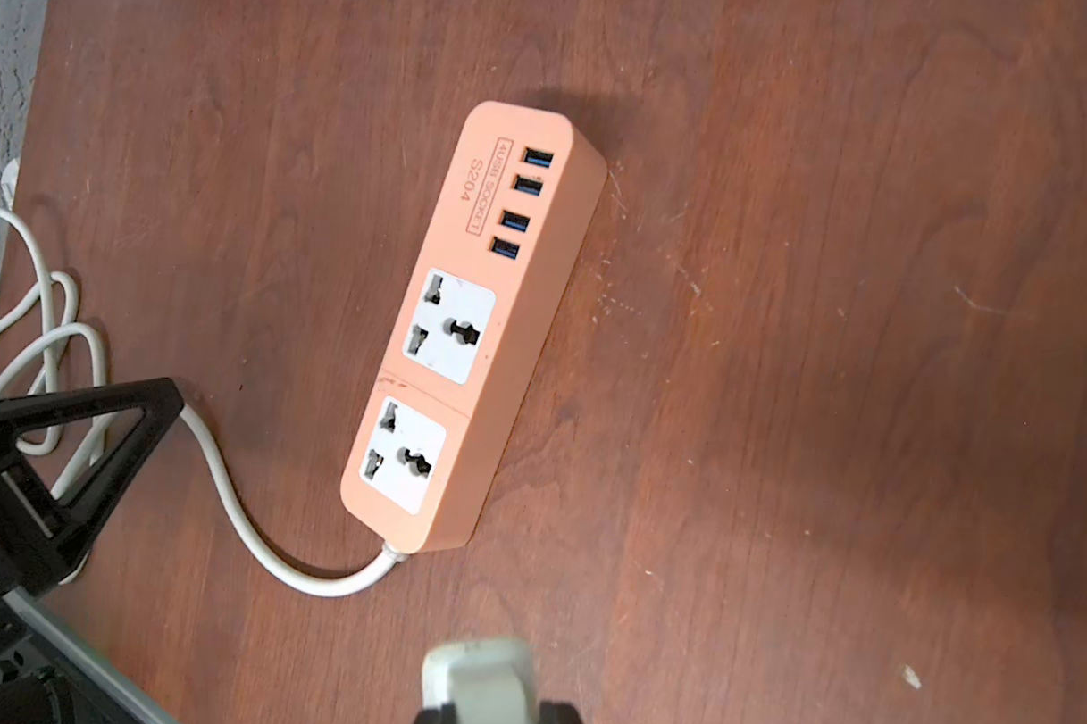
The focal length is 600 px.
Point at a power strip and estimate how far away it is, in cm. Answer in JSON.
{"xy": [526, 172], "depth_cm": 21.2}
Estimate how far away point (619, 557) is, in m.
0.21
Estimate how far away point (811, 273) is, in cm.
19.0
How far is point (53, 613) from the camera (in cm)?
41.0
